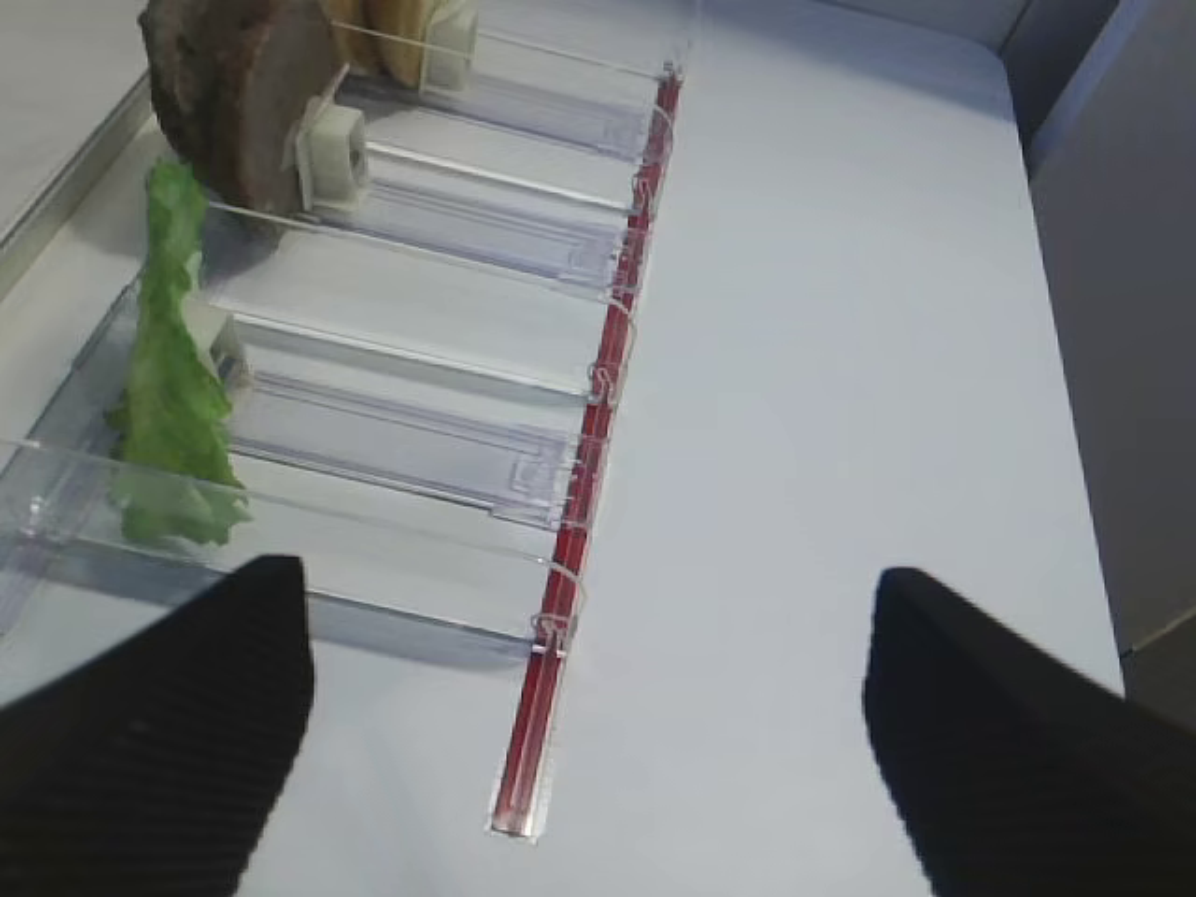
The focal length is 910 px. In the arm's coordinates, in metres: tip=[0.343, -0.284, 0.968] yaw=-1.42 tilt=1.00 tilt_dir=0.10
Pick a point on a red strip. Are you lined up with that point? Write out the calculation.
Red strip: at (512, 817)
Where the gripper would land if lowered vertically: (551, 858)
Error right in the picture ≈ -0.012 m
Error up in the picture ≈ 0.010 m
Picture right, in the arm's axes = (cos(yaw), sin(yaw)) = (cos(-1.42), sin(-1.42)) = (0.150, -0.989)
Picture up, in the arm's axes = (-sin(yaw), cos(yaw)) = (0.989, 0.150)
Move = error right * picture right + error up * picture up = -0.012 * (0.150, -0.989) + 0.010 * (0.989, 0.150) = (0.008, 0.013) m
Goal = tip + move = (0.343, -0.284) + (0.008, 0.013) = (0.351, -0.271) m
Distance to move = sqrt(0.008^2 + 0.013^2) = 0.015 m
Lined up (within 0.02 m)? 0.015 < 0.02, so yes
